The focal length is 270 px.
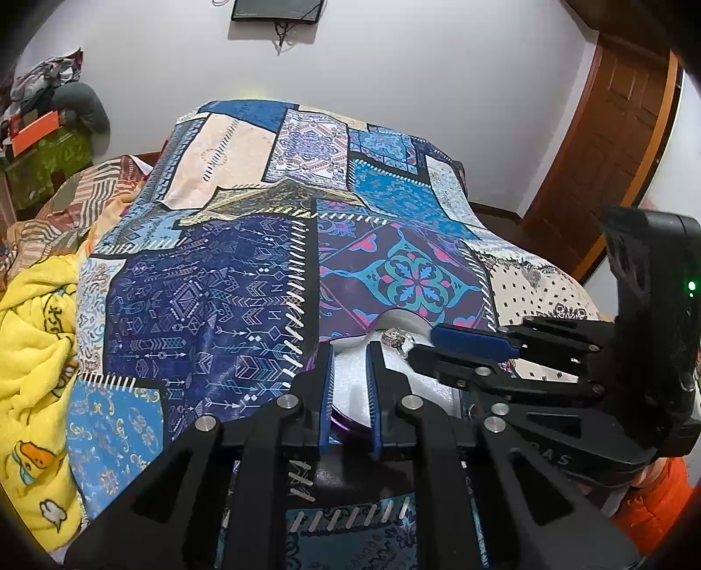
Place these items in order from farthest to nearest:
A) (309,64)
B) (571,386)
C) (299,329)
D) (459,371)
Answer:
1. (309,64)
2. (299,329)
3. (459,371)
4. (571,386)

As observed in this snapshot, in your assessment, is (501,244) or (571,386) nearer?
(571,386)

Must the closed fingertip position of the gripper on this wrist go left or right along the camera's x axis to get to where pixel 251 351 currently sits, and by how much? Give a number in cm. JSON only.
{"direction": "left", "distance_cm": 6.6}

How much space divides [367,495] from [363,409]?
54 millimetres

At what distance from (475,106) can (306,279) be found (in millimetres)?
1692

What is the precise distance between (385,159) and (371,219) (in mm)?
398

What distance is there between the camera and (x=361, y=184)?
546 mm

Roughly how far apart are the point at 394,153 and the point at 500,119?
1329 mm

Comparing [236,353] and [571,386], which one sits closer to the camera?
[571,386]

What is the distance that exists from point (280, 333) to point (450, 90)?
162.3 centimetres

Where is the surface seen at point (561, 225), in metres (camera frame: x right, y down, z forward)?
(1.571, -0.426, 1.536)

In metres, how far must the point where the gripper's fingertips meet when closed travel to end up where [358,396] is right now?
0.039

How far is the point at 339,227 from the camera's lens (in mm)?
279

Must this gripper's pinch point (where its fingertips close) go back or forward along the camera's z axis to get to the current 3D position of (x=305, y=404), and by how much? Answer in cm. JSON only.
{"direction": "back", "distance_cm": 5.0}

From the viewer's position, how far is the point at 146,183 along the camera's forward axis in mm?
362

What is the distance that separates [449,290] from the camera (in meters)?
0.256

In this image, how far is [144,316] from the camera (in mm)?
175

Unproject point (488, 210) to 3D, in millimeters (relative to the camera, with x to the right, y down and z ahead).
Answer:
(1103, -577, 1914)

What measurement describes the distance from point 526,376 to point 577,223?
75.08 inches

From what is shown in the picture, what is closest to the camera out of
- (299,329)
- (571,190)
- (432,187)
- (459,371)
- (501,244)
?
(459,371)

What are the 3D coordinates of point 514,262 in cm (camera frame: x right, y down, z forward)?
(23.9, -2.9, 34.4)

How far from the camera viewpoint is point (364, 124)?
2.269 feet

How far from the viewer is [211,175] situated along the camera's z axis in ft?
1.321

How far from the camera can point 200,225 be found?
256 mm

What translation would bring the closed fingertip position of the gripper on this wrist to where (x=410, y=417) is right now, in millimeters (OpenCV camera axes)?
(18, 6, -59)

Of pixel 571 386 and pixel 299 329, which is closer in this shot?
pixel 571 386

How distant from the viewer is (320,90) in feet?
3.593
